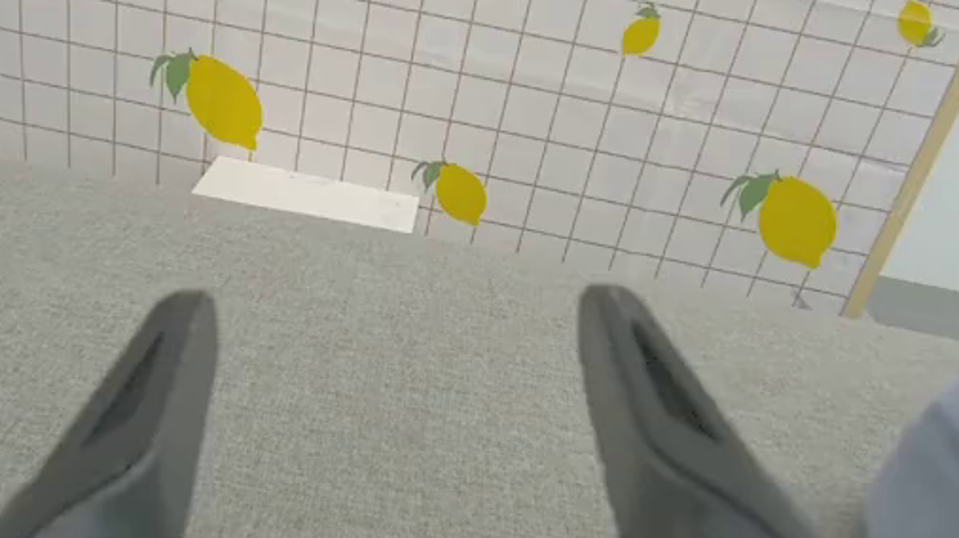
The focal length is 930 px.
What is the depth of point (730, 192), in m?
0.92
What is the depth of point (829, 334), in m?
0.42
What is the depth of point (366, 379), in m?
0.32
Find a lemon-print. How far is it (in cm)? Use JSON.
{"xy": [226, 108], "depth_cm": 95.0}
